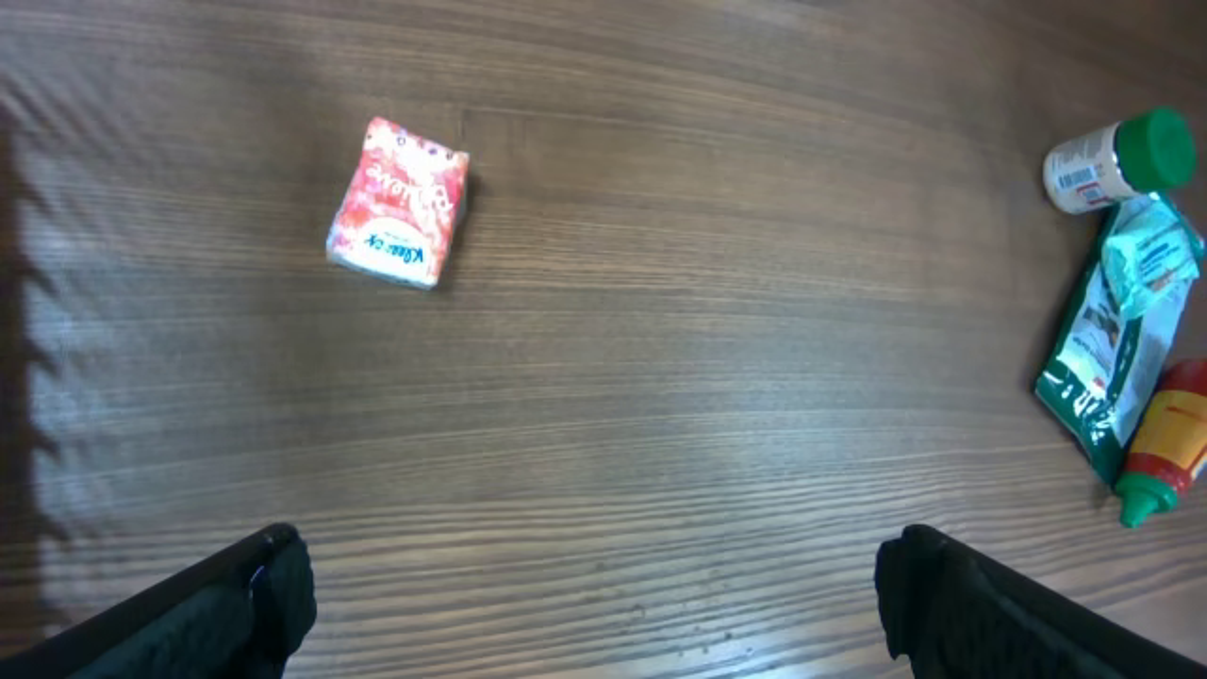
1. Which horizontal direction in the image must a gripper holding the packet at (404, 198) go to deliver it to the green pouch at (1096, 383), left or right?
A. left B. right
B. right
2. In the camera image, is it false that the packet at (404, 198) isn't on the green pouch's left?
A. no B. yes
B. yes
